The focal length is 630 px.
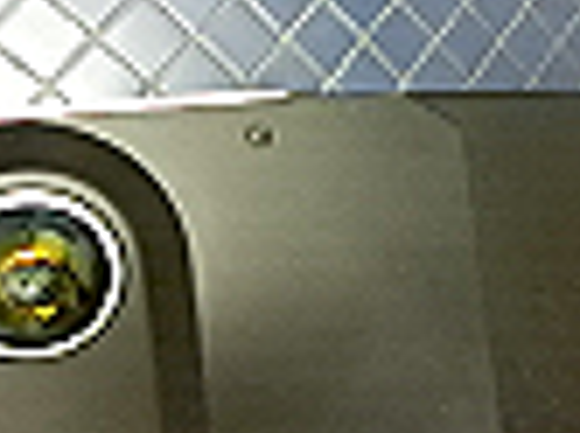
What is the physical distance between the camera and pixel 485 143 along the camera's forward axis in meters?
0.334

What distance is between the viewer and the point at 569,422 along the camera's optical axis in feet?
0.994

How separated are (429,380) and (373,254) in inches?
2.32

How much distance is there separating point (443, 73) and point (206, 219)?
0.425 m

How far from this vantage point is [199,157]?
248 mm

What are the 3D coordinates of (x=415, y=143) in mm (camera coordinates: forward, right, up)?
(279, 56, 33)

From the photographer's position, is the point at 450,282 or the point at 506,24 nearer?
the point at 450,282

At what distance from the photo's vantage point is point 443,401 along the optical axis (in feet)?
0.844

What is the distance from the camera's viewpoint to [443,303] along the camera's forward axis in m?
0.270

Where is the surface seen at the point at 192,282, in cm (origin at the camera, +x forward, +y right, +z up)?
(23.8, -3.6, -2.5)

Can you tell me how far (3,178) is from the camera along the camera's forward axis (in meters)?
0.218

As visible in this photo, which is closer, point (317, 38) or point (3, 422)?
point (3, 422)

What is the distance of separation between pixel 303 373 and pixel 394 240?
0.070 m

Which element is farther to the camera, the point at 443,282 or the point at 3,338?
the point at 443,282

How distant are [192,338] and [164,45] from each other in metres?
0.355

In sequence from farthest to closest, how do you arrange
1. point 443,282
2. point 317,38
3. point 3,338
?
point 317,38, point 443,282, point 3,338

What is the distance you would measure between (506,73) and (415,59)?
0.103 m

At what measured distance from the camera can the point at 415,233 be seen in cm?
27.3

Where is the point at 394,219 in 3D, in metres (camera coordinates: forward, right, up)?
(0.271, 0.046, -0.002)

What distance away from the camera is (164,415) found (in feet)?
0.735

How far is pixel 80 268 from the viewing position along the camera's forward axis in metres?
0.215

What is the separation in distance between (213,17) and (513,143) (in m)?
0.302

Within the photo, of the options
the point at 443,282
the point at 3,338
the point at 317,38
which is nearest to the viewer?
the point at 3,338
